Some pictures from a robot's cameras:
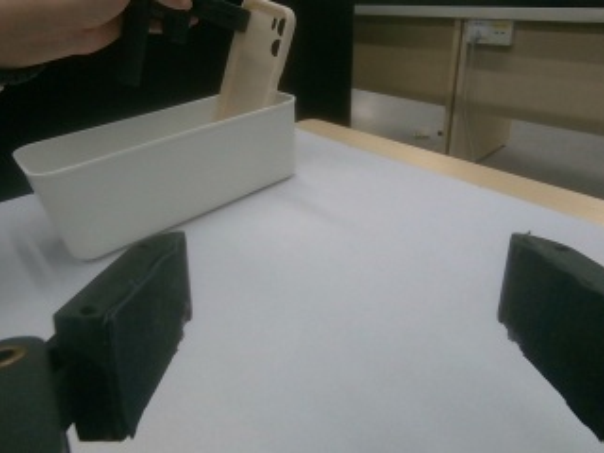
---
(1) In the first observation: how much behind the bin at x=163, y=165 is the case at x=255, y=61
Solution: 0.076 meters.
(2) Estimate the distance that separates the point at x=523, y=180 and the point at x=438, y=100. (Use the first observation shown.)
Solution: 1.384 meters.
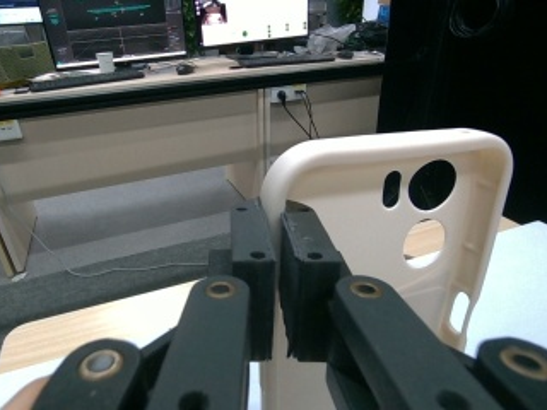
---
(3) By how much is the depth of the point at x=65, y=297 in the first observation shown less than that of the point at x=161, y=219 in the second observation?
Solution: 1.573 meters.
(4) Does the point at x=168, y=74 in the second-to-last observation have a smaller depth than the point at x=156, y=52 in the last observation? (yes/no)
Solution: Yes.
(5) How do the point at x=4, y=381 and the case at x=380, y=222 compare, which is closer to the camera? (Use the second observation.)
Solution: The case at x=380, y=222.
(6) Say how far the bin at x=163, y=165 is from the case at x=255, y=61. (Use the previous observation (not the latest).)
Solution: 0.167 meters.
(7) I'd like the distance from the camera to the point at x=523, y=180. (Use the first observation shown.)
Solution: 0.479 meters.
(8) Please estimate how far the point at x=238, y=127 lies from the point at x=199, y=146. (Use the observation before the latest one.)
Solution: 0.047 meters.
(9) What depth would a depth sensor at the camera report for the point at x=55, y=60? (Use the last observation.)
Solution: 1.517 meters.
